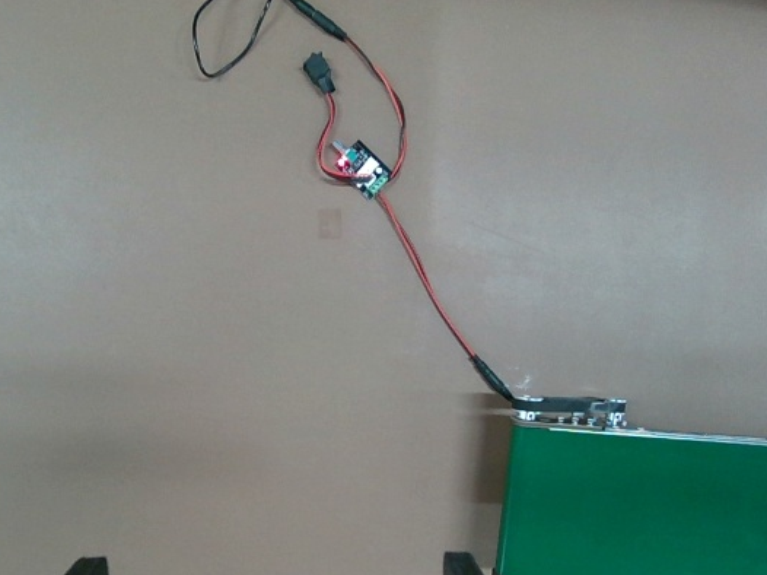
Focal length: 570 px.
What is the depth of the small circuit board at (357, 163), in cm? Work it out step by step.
True size ≈ 6.3 cm
Endpoints: (336, 142), (381, 186)
Apparent size = √((381 - 336)² + (186 - 142)²) = 63 px
Depth = focal length · true size / apparent size = 570 · 6.3 / 63 = 57.0 cm
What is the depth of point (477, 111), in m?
0.560
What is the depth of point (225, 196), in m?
0.564
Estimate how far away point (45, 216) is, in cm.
56.2
